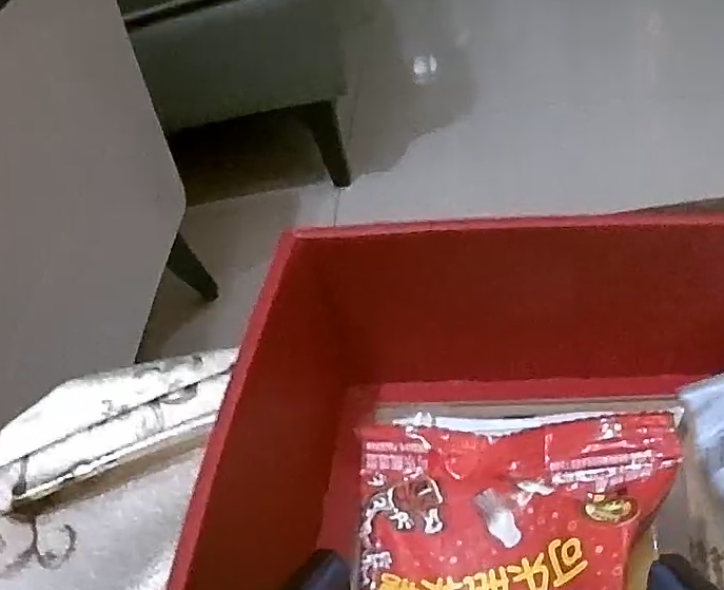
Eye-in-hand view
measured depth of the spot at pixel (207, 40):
72.7 cm.
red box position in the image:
(661, 277)
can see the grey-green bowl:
N.
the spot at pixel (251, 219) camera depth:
88.2 cm.
